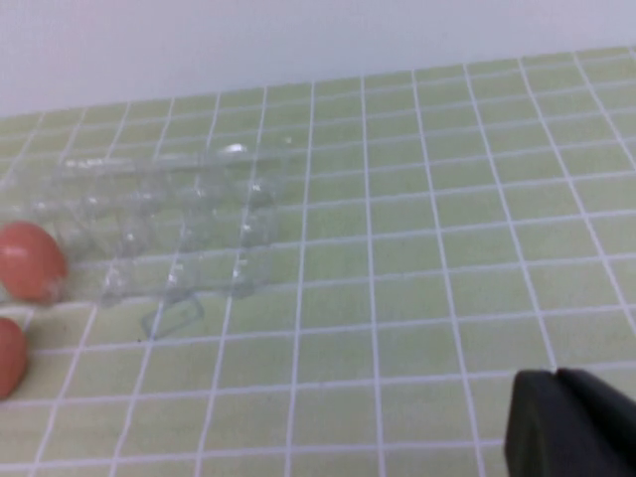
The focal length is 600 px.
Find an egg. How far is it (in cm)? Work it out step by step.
Pixel: (34, 268)
Edge pixels: (34, 224), (34, 301)
Span in pixels = 301 - 224 = 77 px
Real span ≈ 5.3 cm
Distance = focal length · real span / span in pixels = 600 · 5.3 / 77 = 41.3 cm
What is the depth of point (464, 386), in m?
0.34
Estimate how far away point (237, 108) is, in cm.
59.5
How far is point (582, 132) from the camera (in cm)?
48.6
